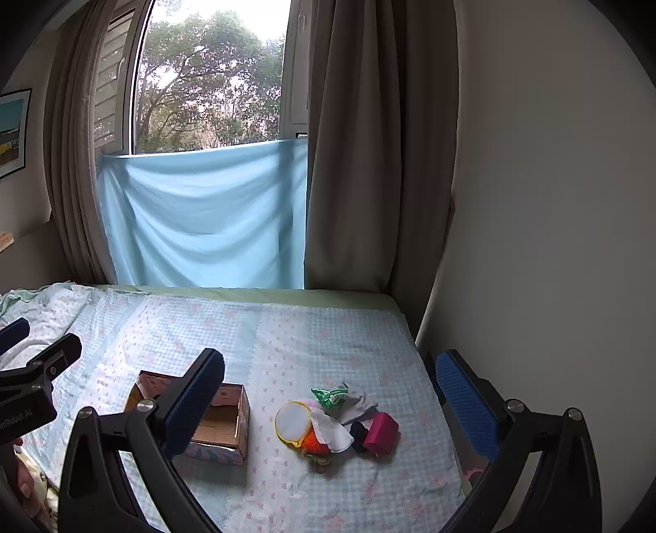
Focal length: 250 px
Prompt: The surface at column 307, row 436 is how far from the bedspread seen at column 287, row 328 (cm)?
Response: 43.1 centimeters

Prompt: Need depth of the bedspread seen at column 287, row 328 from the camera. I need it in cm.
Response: 87.2 centimeters

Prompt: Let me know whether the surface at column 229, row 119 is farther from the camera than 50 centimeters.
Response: Yes

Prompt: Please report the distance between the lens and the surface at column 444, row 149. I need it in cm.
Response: 77.2 centimeters

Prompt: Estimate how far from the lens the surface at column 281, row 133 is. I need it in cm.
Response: 97.3 centimeters

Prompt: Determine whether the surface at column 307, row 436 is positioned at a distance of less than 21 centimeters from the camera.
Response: No

